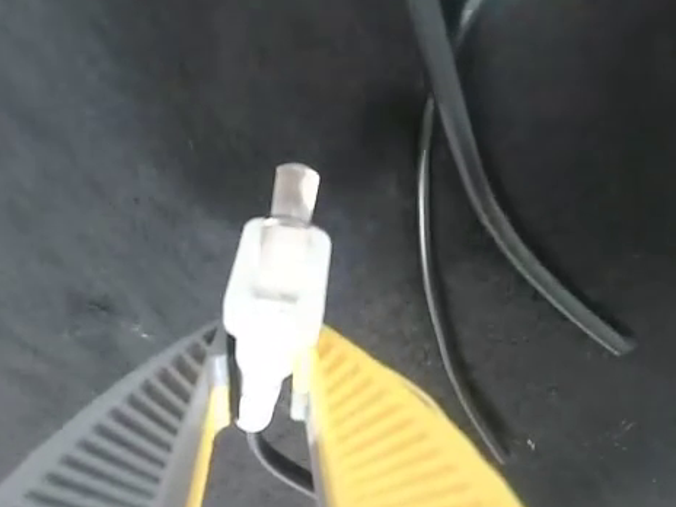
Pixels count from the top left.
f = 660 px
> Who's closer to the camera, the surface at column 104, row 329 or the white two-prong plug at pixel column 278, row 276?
the white two-prong plug at pixel column 278, row 276
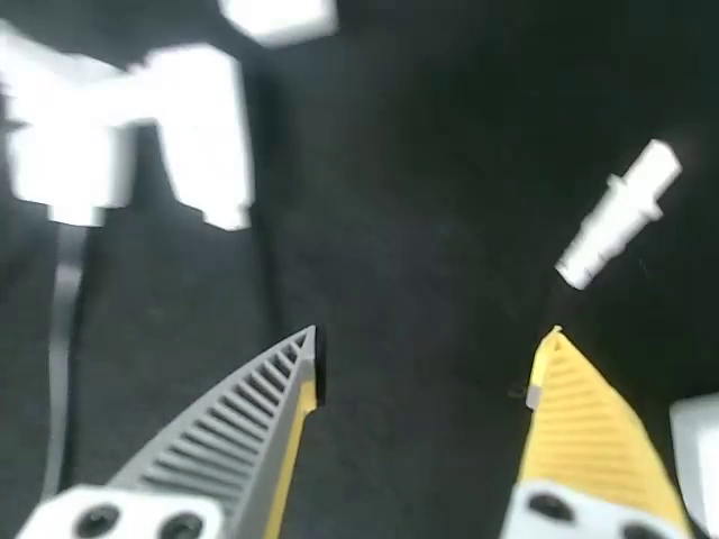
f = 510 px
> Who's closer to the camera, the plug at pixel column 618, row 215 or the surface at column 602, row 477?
the surface at column 602, row 477
